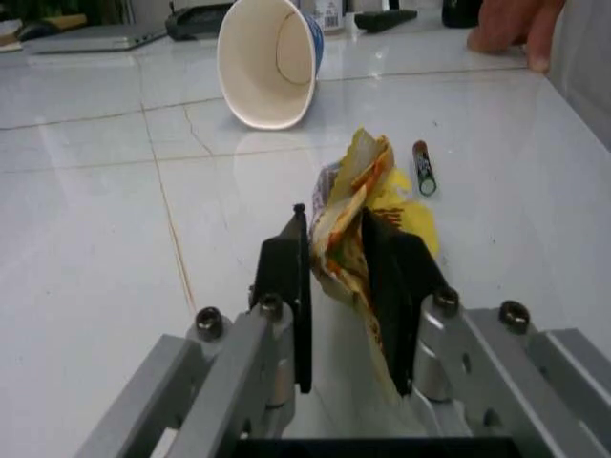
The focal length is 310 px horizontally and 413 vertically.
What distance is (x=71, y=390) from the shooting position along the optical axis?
5.28 inches

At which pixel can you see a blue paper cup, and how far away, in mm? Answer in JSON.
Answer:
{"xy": [267, 62], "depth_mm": 347}

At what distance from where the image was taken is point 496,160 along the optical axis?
227 mm

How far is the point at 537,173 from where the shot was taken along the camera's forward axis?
0.211m

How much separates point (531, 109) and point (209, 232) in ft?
0.969

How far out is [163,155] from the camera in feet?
0.936

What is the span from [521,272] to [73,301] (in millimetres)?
238

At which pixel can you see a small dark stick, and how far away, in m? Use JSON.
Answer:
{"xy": [422, 166], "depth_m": 0.214}

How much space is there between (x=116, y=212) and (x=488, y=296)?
0.789ft

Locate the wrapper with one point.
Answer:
(368, 166)

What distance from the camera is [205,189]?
238mm

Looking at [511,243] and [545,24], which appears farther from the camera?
[545,24]

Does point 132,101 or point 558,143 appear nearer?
point 558,143

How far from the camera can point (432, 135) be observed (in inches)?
10.30

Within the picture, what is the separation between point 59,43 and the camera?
2.266 feet

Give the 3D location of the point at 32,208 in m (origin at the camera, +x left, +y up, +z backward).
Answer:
(0.209, 0.013, -0.242)

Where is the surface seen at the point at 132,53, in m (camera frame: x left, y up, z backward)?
(0.336, 0.265, -0.619)

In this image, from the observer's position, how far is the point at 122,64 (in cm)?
56.3

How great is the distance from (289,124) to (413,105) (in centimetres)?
12.7
